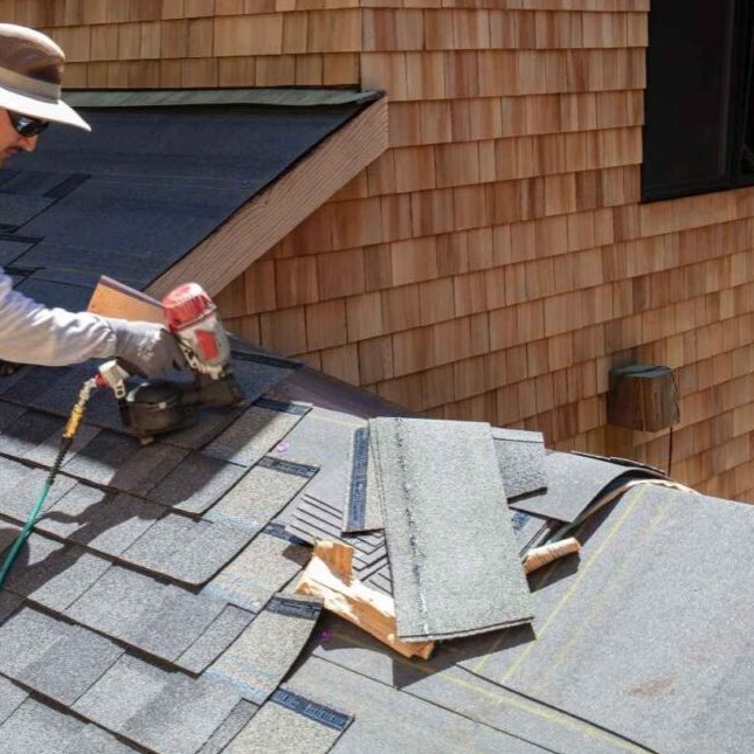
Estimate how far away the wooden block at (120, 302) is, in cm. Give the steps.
Endpoints: (92, 292), (164, 321)
Physical span ≈ 23.4 cm
Apparent span = sqrt((164 - 92)^2 + (321 - 292)^2) = 78 px
Focal length ≈ 1200 px
Depth = focal length * physical span / apparent span = 1200 * 23.4 / 78 = 360.0 cm
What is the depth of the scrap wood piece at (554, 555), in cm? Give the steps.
Endpoints: (523, 566), (578, 541)
Physical span ≈ 14.1 cm
Apparent span = sqrt((578 - 523)^2 + (566 - 541)^2) = 60 px
Depth = focal length * physical span / apparent span = 1200 * 14.1 / 60 = 282.0 cm
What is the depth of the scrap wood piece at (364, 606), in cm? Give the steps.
Endpoints: (304, 568), (434, 644)
Physical span ≈ 34.3 cm
Apparent span = sqrt((434 - 304)^2 + (644 - 568)^2) = 151 px
Depth = focal length * physical span / apparent span = 1200 * 34.3 / 151 = 272.6 cm
